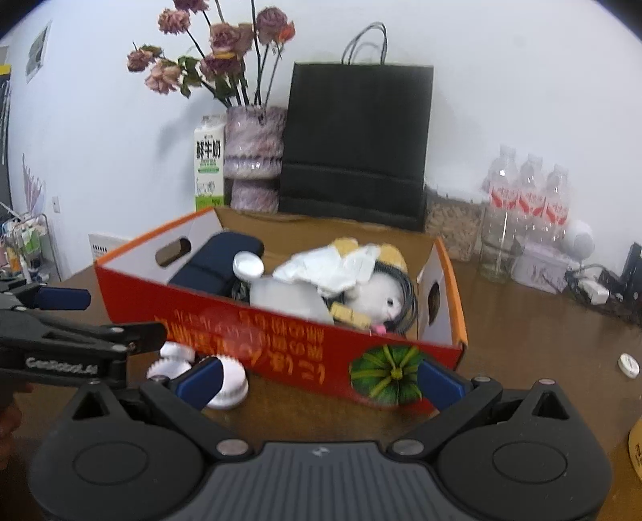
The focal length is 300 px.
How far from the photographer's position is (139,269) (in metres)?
0.282

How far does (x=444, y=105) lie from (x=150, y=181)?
819mm

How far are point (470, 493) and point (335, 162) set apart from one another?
0.509m

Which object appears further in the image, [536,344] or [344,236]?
[344,236]

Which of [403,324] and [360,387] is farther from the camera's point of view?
[403,324]

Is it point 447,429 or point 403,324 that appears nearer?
point 447,429

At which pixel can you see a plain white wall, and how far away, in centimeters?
[501, 80], 39.1 centimeters

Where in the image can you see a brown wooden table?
(529, 353)

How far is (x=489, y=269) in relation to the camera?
43.5 centimetres

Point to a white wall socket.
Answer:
(55, 198)

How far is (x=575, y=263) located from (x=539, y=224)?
12.6cm

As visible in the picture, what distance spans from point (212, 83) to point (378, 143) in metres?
0.362

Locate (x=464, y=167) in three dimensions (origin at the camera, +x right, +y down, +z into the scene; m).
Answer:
(0.280, -0.239, 0.504)

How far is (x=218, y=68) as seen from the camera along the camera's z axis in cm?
38.0

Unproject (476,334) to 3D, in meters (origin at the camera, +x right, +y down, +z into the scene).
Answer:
(0.172, 0.050, 0.297)

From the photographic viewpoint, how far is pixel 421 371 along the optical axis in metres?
0.125

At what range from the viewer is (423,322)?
0.927 feet

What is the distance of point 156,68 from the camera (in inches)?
14.56

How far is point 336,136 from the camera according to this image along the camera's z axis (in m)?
0.460

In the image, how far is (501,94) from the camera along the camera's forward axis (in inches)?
15.94
